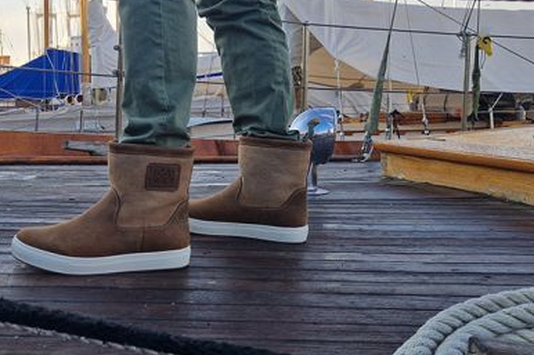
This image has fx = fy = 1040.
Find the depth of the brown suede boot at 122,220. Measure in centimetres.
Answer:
178.3cm.
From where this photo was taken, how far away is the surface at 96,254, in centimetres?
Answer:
175.9cm.
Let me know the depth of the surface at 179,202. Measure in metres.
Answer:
1.820m.
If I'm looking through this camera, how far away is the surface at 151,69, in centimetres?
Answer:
180.6cm.
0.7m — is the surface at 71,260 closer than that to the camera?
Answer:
No.
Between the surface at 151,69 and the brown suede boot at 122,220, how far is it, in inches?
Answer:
10.4in.
